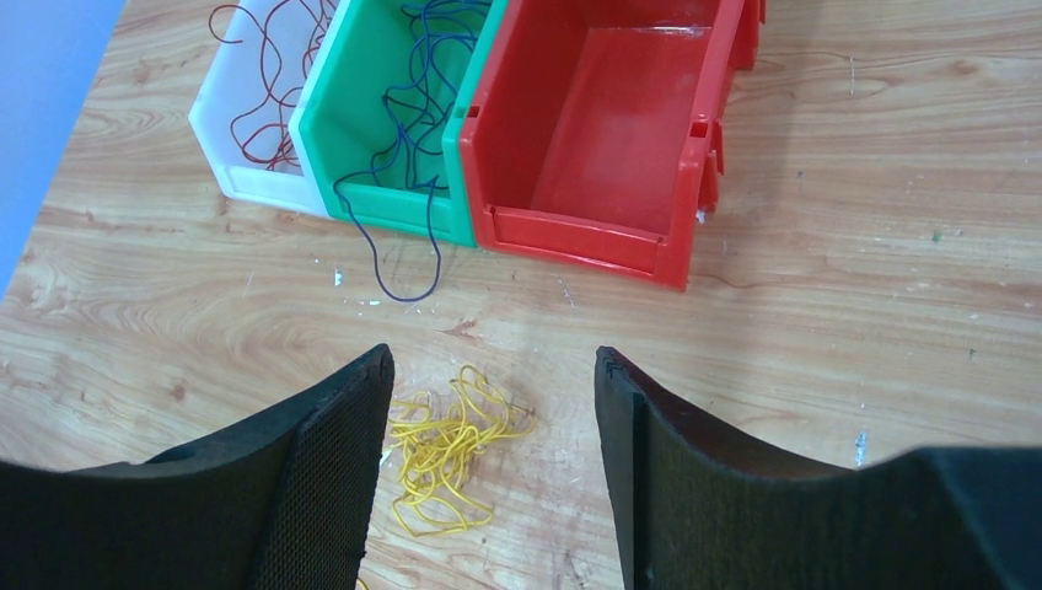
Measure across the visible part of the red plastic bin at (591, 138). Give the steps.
Physical span ~ 12.3 cm
Edges: (477, 93), (722, 145)
Span in pixels = sqrt((722 - 477)**2 + (145 - 93)**2) = 250 px
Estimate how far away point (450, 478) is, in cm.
30.7
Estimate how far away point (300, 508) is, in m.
0.083
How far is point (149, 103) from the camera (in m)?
0.568
